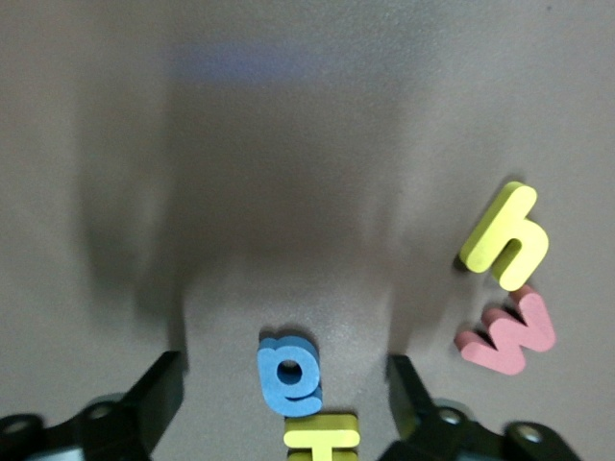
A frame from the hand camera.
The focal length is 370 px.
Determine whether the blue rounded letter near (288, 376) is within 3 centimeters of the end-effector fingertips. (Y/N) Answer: Y
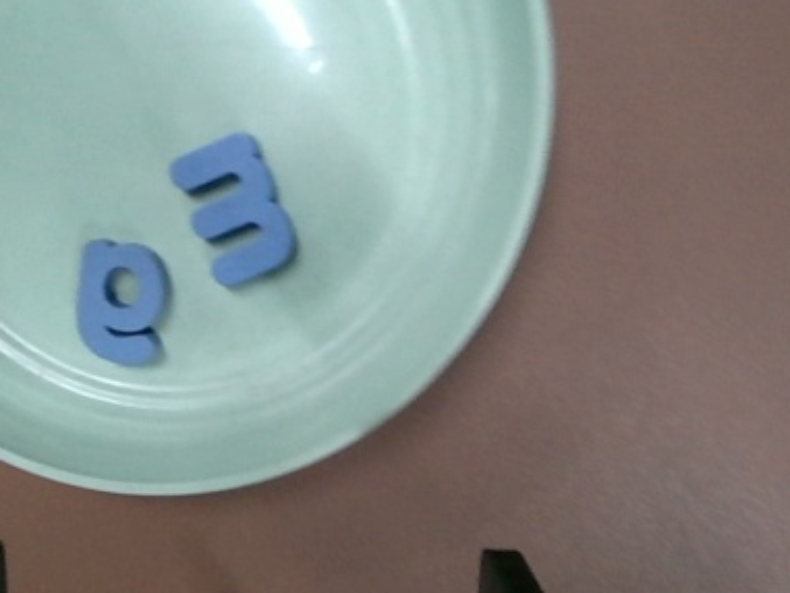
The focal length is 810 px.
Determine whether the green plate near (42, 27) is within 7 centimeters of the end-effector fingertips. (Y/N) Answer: N
